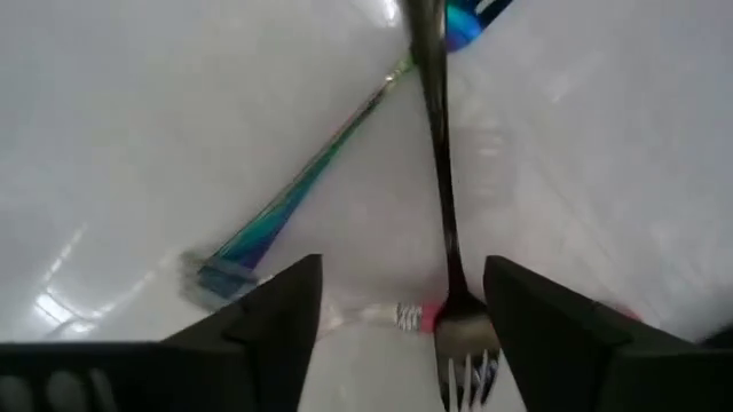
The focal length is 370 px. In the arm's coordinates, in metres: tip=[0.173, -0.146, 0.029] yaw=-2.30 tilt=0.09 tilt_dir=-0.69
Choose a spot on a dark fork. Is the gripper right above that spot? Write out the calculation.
Dark fork: at (444, 196)
Spot straight below the gripper: (398, 231)
Offset right in the picture ≈ 0.016 m
Offset up in the picture ≈ 0.015 m
Picture right, in the arm's axes = (cos(yaw), sin(yaw)) = (cos(-2.30), sin(-2.30)) = (-0.666, -0.746)
Picture up, in the arm's axes = (-sin(yaw), cos(yaw)) = (0.746, -0.666)
Move = offset right · picture right + offset up · picture up = 0.016 · (-0.666, -0.746) + 0.015 · (0.746, -0.666) = (0.001, -0.022) m
New position = tip + move = (0.173, -0.146) + (0.001, -0.022) = (0.174, -0.168) m
Distance to move = √(0.001² + (-0.022)²) = 0.022 m
Lined up (within 0.02 m)? 0.022 ≥ 0.02, so no
